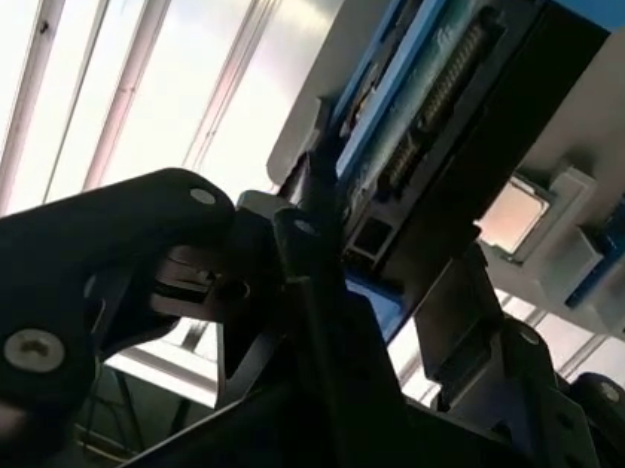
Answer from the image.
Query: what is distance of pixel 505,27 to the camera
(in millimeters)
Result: 99mm or so.
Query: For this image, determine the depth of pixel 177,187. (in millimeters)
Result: I'd estimate 106mm.
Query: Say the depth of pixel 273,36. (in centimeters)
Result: Somewhere near 25.9cm.
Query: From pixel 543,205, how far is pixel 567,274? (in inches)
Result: roughly 1.5in
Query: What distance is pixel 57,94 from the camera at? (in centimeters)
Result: 28.1cm or so.
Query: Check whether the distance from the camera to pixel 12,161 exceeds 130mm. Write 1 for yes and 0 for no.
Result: 1
